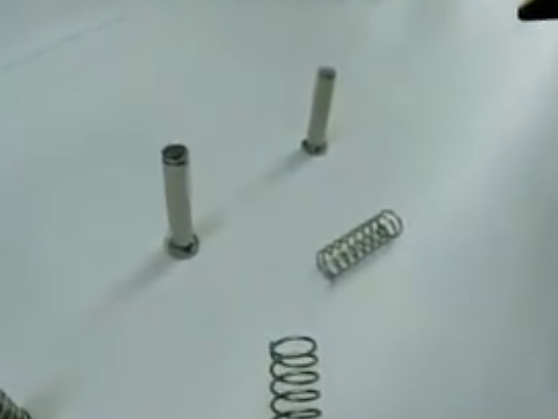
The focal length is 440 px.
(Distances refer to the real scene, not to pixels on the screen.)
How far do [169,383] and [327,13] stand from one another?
1.694 feet

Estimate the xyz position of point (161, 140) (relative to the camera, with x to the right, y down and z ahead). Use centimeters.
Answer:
(-8.0, -4.7, 28.4)

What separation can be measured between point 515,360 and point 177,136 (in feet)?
0.810

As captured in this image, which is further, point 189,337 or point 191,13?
point 191,13

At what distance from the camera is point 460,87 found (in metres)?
0.405

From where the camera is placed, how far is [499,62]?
1.634ft

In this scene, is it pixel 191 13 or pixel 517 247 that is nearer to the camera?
pixel 517 247

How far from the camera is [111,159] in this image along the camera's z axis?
26.6 centimetres

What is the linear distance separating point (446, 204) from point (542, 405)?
0.138m

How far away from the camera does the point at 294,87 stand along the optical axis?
35.8cm

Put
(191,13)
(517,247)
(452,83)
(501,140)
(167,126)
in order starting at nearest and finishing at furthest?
(517,247)
(167,126)
(501,140)
(452,83)
(191,13)

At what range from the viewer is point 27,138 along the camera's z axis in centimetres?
28.1

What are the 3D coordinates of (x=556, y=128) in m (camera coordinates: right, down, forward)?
(0.283, -0.090, 0.375)

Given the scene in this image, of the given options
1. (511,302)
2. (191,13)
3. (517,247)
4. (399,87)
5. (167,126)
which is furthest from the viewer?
(191,13)

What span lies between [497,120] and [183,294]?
0.323 m

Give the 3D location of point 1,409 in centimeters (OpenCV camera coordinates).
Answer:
(-10.0, 6.7, 11.8)

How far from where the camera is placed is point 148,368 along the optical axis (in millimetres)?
165

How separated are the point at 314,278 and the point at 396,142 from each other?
0.146m

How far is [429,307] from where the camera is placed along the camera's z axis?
19.9 cm

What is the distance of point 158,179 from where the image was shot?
25.3 cm

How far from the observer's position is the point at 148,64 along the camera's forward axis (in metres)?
0.377

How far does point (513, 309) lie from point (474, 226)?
6.2 cm

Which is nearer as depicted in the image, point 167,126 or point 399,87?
point 167,126
